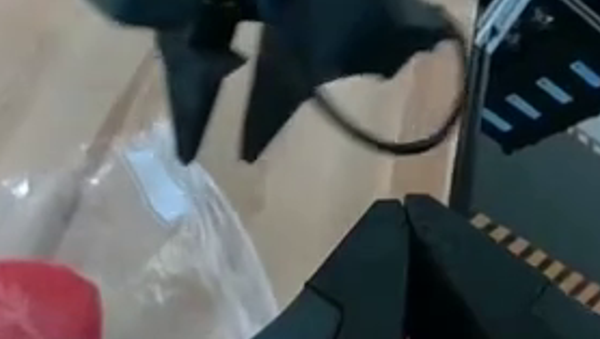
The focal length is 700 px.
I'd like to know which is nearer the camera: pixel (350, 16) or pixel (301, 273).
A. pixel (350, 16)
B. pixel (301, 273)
A
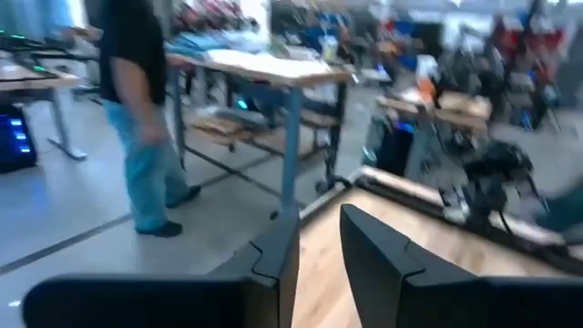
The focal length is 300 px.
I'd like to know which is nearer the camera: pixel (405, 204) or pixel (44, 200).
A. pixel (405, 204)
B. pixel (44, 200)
A
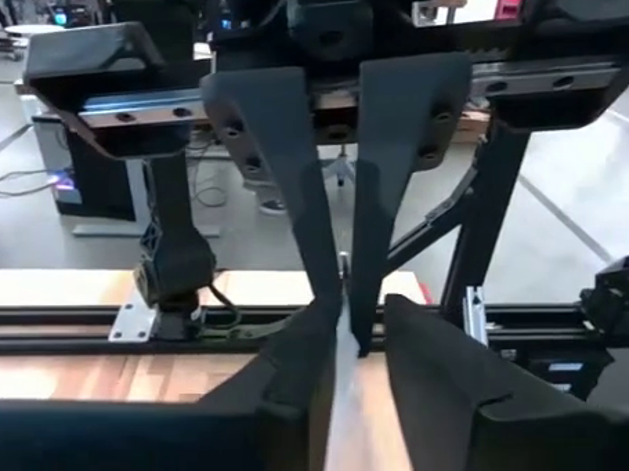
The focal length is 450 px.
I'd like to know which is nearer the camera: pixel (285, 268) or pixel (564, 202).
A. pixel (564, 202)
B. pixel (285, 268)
B
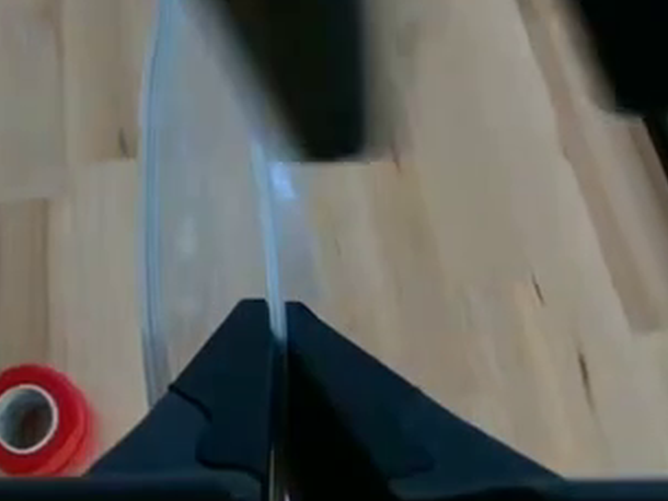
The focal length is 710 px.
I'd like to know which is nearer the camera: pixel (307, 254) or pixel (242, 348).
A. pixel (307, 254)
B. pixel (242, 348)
B
